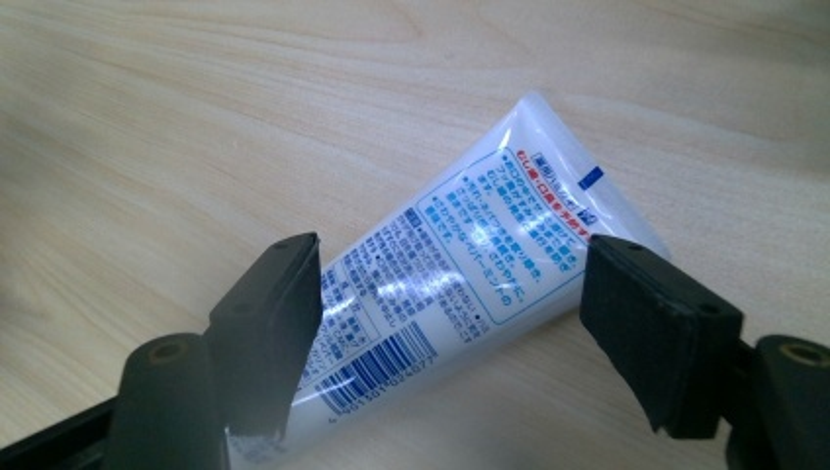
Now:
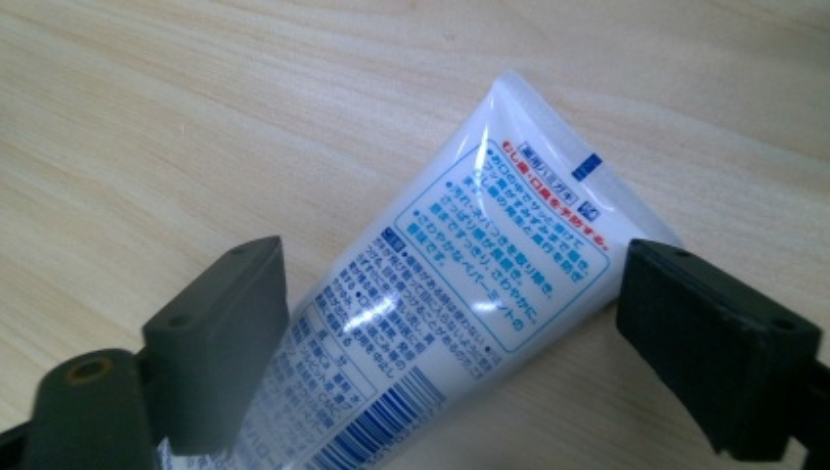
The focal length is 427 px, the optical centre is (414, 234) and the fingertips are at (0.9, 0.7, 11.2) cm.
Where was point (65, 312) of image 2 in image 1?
[141, 298]
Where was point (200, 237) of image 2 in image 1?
[248, 232]
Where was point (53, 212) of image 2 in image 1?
[133, 217]
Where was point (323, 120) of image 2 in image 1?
[347, 130]
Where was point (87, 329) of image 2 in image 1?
[158, 312]
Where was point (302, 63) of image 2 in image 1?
[330, 85]
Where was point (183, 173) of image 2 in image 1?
[235, 180]
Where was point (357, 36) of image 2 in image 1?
[374, 61]
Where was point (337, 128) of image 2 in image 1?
[359, 136]
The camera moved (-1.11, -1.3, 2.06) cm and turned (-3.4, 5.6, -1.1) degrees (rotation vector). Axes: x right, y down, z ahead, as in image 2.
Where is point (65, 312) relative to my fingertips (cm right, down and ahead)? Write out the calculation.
Match in image 1: (141, 298)
Lens distortion: small
With the camera's turn undone = (141, 298) rotated by (3.4, -5.6, 1.1) degrees = (79, 270)
Shift in y = 270 - 312 = -42 px
Pixels from centre = 270 - 234 = 36 px
Depth = (focal length * move down - pixels from centre * move ahead) / shift = (427 * (-1.3) - 36 * 2.06) / (-42) = (-555.1 - 74.16) / (-42) = -629.26 / (-42) = 15.0 cm
Right of the camera ≈ -12.4 cm
Down from the camera ≈ 2.8 cm
From the fingertips = (right, down, depth) - fingertips = (-12.4, 2.8, 15.0) - (0.9, 0.7, 11.2) = (-13.3, 2.1, 3.8) cm
Is that point where the fingertips would close? no
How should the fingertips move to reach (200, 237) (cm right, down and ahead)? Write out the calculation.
Match in image 1: (248, 232)
Lens distortion: small
With the camera's turn undone = (248, 232) rotated by (3.4, -5.6, 1.1) degrees = (198, 202)
Shift in y = 202 - 237 = -35 px
Pixels from centre = 202 - 234 = -32 px
Depth = (focal length * move down - pixels from centre * move ahead) / shift = (427 * (-1.3) - (-32) * 2.06) / (-35) = (-555.1 - (-65.92)) / (-35) = -489.18 / (-35) = 14.0 cm
Right of the camera = (x - centre x) * depth / focal length = (200 - 414) * 14.0 / 427 = -7.0 cm
Down from the camera = (y - centre y) * depth / focal length = (237 - 234) * 14.0 / 427 = 0.1 cm
From the fingertips = (right, down, depth) - fingertips = (-7.0, 0.1, 14.0) - (0.9, 0.7, 11.2) = (-7.9, -0.6, 2.8) cm
Is that point where the fingertips would close? no
